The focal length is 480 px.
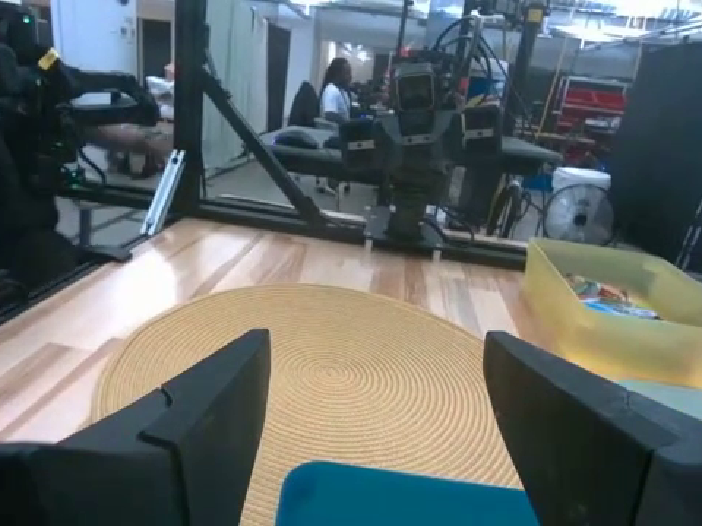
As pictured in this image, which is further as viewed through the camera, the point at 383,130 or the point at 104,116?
the point at 104,116

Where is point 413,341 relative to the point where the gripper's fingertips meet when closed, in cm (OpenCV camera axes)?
(5.6, 6.2, 37.9)

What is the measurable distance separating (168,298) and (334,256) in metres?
0.27

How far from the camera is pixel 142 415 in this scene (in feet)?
0.21

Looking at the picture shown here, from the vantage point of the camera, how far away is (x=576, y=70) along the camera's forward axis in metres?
4.05

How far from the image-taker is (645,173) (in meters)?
3.89

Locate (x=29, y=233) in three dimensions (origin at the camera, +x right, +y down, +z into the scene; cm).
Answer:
(-46.9, -4.4, 66.7)

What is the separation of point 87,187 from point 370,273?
1.777ft

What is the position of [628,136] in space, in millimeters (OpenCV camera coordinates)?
(2411, -1103, 4172)

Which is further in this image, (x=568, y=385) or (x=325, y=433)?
(x=325, y=433)

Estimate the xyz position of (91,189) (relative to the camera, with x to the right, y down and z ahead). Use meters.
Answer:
(-0.459, -0.130, 0.814)

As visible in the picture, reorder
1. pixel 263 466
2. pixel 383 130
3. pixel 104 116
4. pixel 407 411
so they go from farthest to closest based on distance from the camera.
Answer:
pixel 104 116
pixel 383 130
pixel 407 411
pixel 263 466

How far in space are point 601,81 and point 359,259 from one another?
4.23m

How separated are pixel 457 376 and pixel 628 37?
456.5cm

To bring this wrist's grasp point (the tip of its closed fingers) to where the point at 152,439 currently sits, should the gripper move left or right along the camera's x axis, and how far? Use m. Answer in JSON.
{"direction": "left", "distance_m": 0.032}

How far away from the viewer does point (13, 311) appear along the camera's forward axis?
0.43 metres

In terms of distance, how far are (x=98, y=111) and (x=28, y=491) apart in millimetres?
978

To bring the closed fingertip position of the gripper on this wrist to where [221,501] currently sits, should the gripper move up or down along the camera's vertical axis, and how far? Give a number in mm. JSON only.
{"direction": "down", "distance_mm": 19}

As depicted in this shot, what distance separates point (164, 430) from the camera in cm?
6.0

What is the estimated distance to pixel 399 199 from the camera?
2.455 ft

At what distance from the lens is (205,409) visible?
67 millimetres

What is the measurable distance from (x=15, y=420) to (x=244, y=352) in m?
0.31

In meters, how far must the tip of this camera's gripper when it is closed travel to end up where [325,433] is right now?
0.26

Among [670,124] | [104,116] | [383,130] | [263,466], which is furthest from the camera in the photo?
[670,124]

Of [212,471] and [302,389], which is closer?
[212,471]

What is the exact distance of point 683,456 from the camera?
2.21 inches

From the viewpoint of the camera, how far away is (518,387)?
0.294 ft
